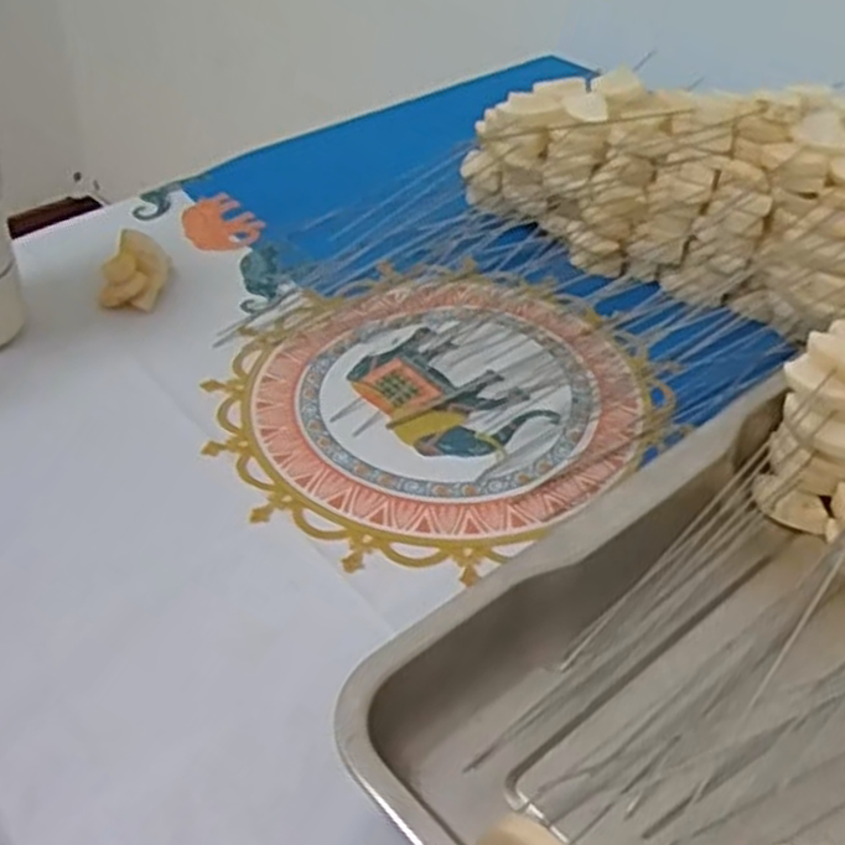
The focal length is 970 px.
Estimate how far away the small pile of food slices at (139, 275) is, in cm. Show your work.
Endpoints: (134, 229), (134, 310)
Real span: about 5.7 cm
Apparent span = 310 - 229 = 81 px
Depth = focal length * real span / apparent span = 970 * 5.7 / 81 = 68.3 cm
